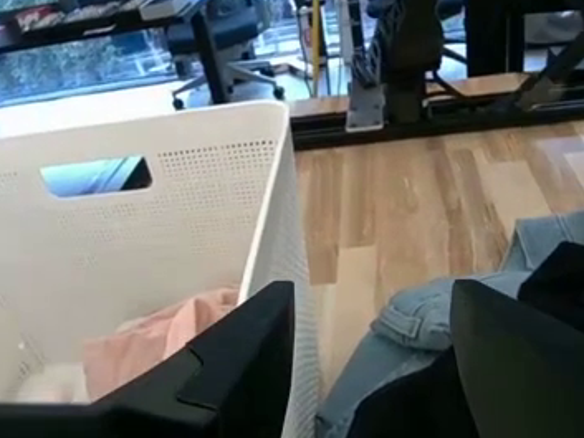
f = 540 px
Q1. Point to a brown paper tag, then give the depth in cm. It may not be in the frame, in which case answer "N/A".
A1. N/A

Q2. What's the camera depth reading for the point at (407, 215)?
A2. Roughly 58.2 centimetres

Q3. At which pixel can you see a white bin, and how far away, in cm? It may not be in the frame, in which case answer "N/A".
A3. (28, 227), 40.6 centimetres

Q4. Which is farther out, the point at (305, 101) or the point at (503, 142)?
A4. The point at (305, 101)

